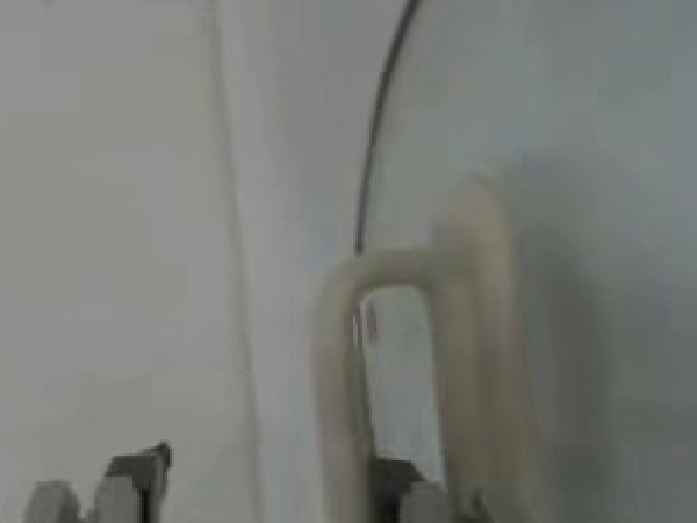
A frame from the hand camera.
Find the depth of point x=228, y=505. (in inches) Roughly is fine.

22 in

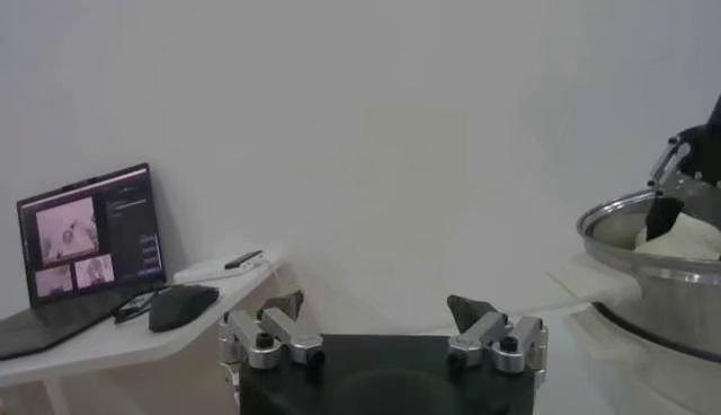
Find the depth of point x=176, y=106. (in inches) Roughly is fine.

29 in

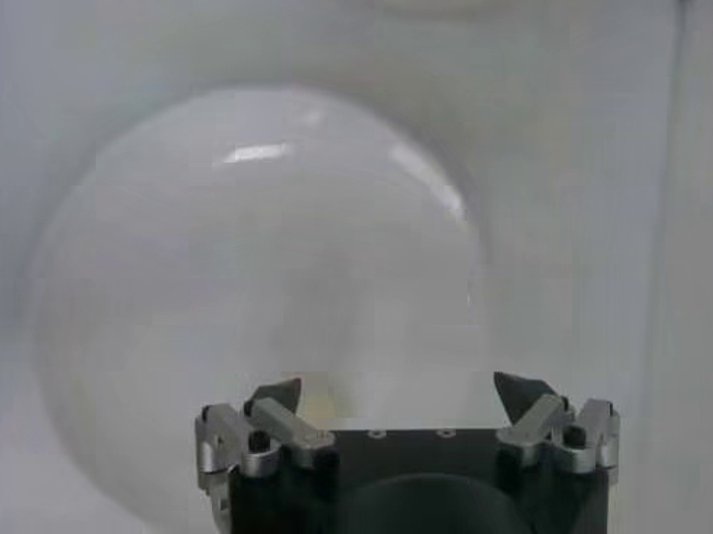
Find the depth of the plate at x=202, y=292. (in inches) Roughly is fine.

13 in

